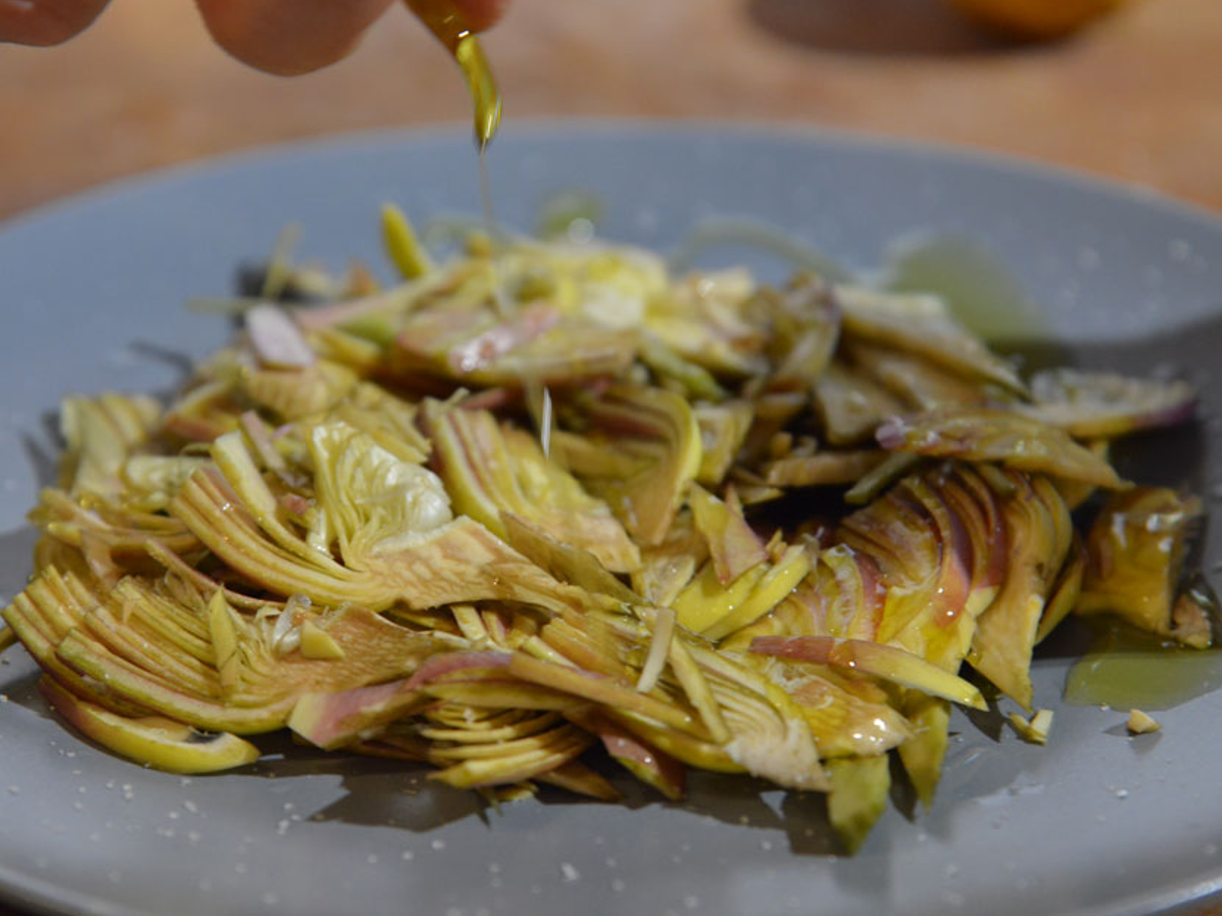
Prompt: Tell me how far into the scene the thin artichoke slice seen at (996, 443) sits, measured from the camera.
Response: 301 mm

